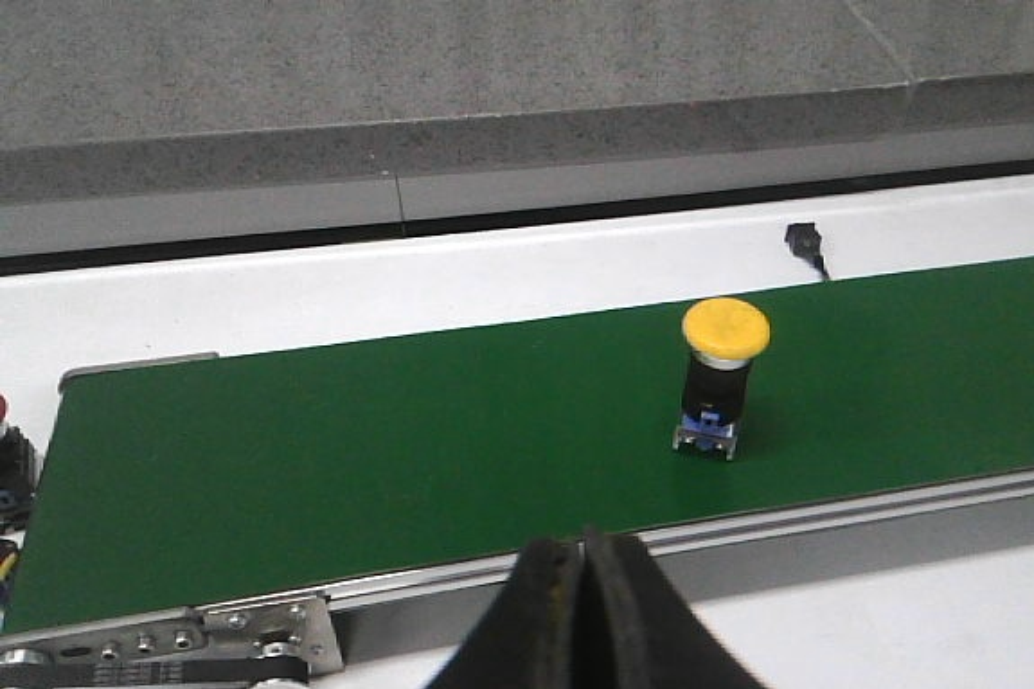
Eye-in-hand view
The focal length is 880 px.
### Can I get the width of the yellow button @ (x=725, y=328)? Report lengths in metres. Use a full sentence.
To fit around the yellow button @ (x=725, y=328), the fingers should spread 0.034 m.

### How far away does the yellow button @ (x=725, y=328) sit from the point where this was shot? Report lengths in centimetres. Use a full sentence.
Measured from the camera, the yellow button @ (x=725, y=328) is 36.4 cm away.

